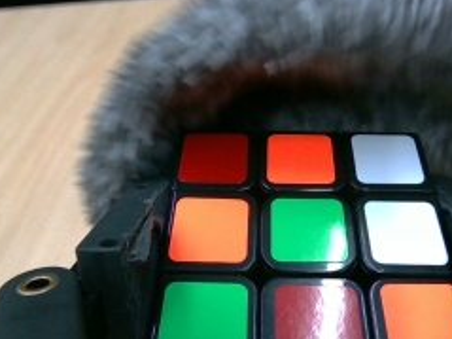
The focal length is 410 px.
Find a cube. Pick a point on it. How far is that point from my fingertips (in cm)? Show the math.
Where the fingertips would meet: at (307, 221), depth ~ 11.2 cm
Cube: at (314, 262), depth ~ 8.4 cm
Ahead = object depth - fingertip depth = 8.4 - 11.2 = -2.8 cm
Right of the fingertips ~ -0.1 cm
Down from the fingertips ~ 0.8 cm
Straight-line distance = sqrt(ahead**2 + right**2 + down**2) = sqrt((-2.8)**2 + (-0.1)**2 + 0.8**2) = 2.9 cm
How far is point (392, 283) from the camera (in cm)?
8.2
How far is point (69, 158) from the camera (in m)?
0.30
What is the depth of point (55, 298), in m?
0.07
